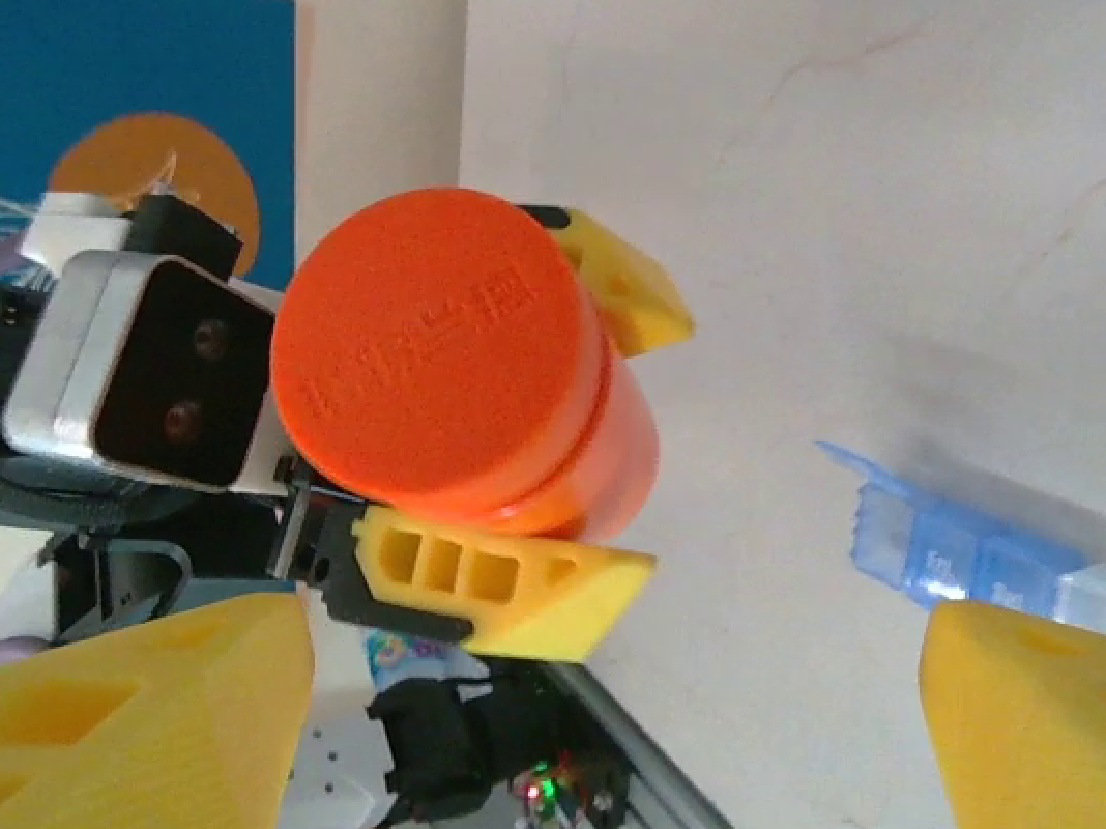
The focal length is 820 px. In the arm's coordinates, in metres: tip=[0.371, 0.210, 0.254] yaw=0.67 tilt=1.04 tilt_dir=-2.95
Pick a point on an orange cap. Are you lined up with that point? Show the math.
Orange cap: pixel (427, 361)
Going straight down, the gripper lands: right of the picture
Offset right in the picture: about -0.040 m
Offset up in the picture: about 0.029 m
Picture right, in the arm's axes = (cos(yaw), sin(yaw)) = (cos(0.67), sin(0.67)) = (0.784, 0.621)
Picture up, in the arm's axes = (-sin(yaw), cos(yaw)) = (-0.621, 0.784)
Move = offset right * picture right + offset up * picture up = -0.040 * (0.784, 0.621) + 0.029 * (-0.621, 0.784) = (-0.049, -0.002) m
Target = tip + move = (0.371, 0.210) + (-0.049, -0.002) = (0.322, 0.208) m
Distance to move = sqrt((-0.049)^2 + (-0.002)^2) = 0.049 m
Lined up (within 0.02 m)? 0.049 >= 0.02, so no
